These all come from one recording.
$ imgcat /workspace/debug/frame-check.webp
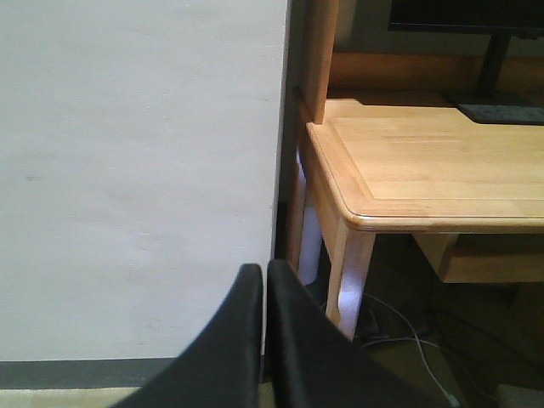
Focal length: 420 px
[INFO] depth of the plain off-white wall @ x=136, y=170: 30.4 inches.
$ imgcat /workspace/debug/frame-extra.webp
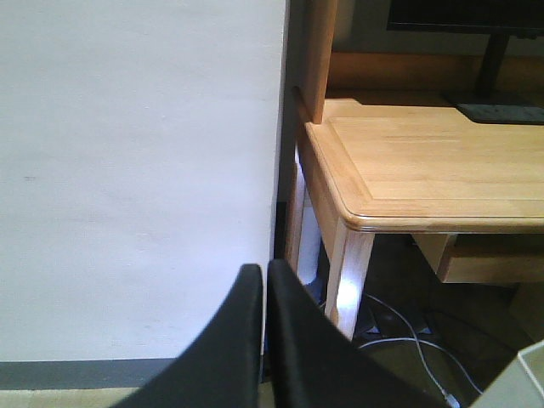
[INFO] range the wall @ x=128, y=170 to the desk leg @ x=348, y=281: 17.2 inches.
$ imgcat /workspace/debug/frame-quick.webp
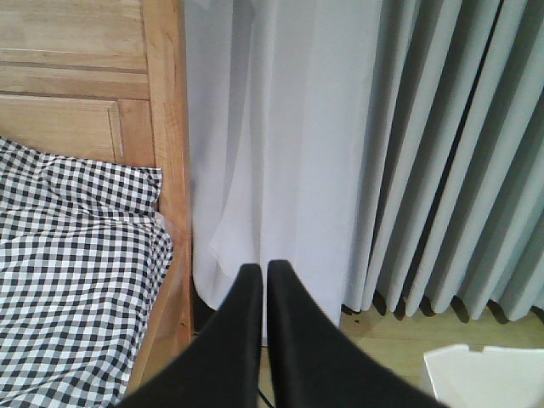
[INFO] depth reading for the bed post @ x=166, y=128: 33.6 inches.
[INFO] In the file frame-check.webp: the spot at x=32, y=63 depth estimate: 26.2 inches.
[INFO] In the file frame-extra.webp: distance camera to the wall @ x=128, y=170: 30.3 inches.
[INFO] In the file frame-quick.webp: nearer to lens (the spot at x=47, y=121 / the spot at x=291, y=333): The spot at x=291, y=333.
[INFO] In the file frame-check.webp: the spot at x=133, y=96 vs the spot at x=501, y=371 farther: The spot at x=501, y=371.
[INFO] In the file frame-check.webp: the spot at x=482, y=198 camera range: 22.0 inches.
